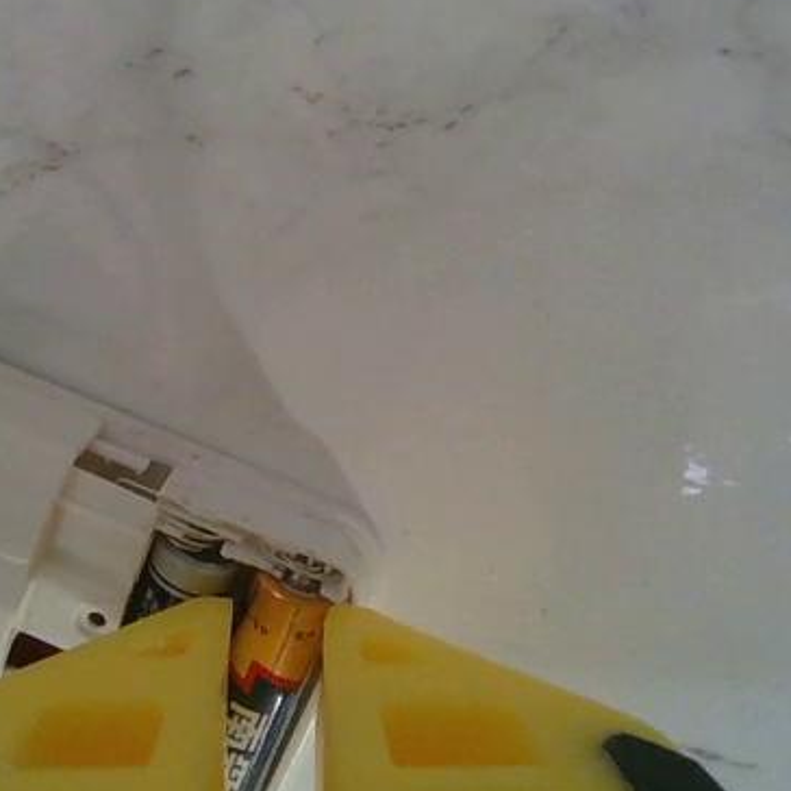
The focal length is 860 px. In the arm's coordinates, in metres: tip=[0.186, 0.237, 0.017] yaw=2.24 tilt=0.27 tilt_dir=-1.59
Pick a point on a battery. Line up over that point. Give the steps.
Battery: at (181, 568)
Where the gripper would land: (276, 650)
Gap right in the image ≈ -0.010 m
Gap up in the image ≈ 0.010 m
Image right, in the arm's axes = (cos(yaw), sin(yaw)) = (cos(2.24), sin(2.24)) = (-0.620, 0.784)
Image up, in the arm's axes = (-sin(yaw), cos(yaw)) = (-0.784, -0.620)
Move = gap right · image right + gap up · image up = -0.010 · (-0.620, 0.784) + 0.010 · (-0.784, -0.620) = (-0.002, -0.014) m
Goal = tip + move = (0.186, 0.237) + (-0.002, -0.014) = (0.184, 0.223) m
Length of the move = √((-0.002)² + (-0.014)²) = 0.014 m
Lined up already (within 0.02 m)? 0.014 < 0.02, so yes
